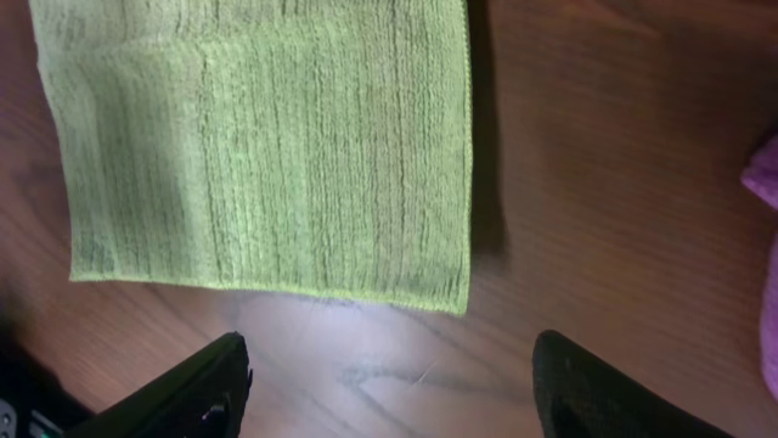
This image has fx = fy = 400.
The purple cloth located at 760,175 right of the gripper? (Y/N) Y
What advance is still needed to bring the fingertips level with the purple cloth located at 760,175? 0.078 m
